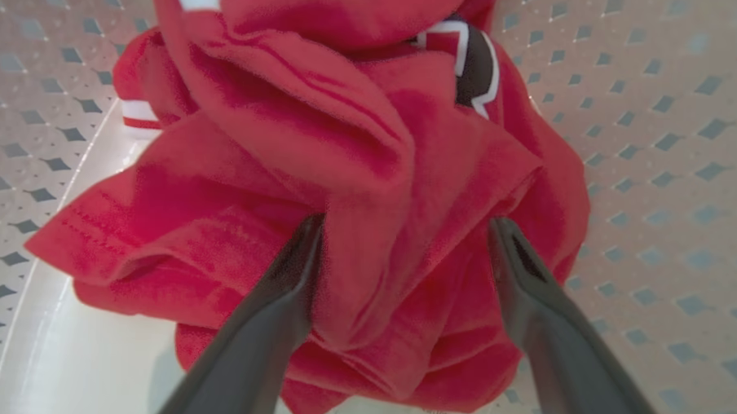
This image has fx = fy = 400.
Measured from the camera, the farther of the point at (670, 339) and the point at (560, 192) is the point at (560, 192).
The camera's distance to the point at (216, 112) comes out to 3.7 inches.
Relative to the camera, the point at (66, 336) is deeper than the point at (588, 364) by 4.0 inches.
From where the picture was taken, the point at (445, 380) is about 5.9 inches away.
In camera coordinates, the point at (209, 137) has a depth of 4.3 inches.
Taking depth into account, the point at (560, 192) and the point at (66, 336) are 8.0 inches apart.
